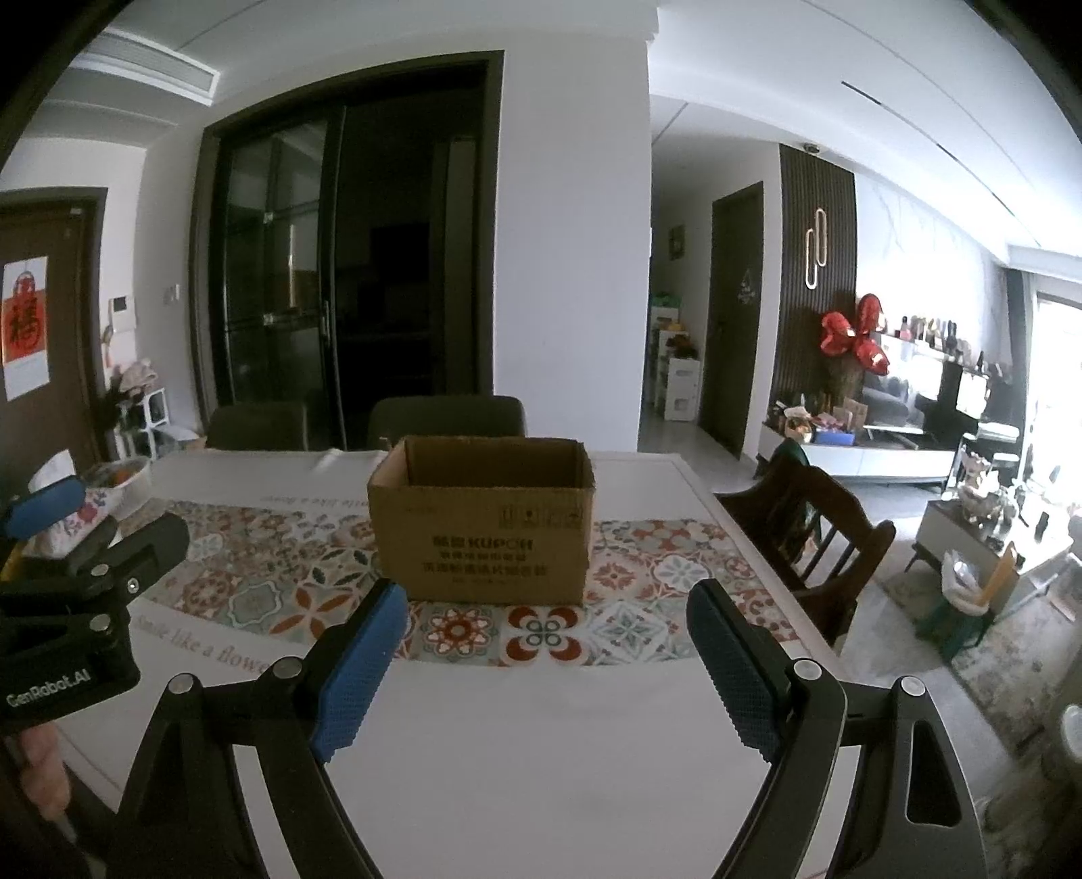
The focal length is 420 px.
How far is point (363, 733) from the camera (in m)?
0.281
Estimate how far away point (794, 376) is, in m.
2.381
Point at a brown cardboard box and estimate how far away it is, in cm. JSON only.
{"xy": [479, 520], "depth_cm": 40.9}
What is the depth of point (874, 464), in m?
2.208
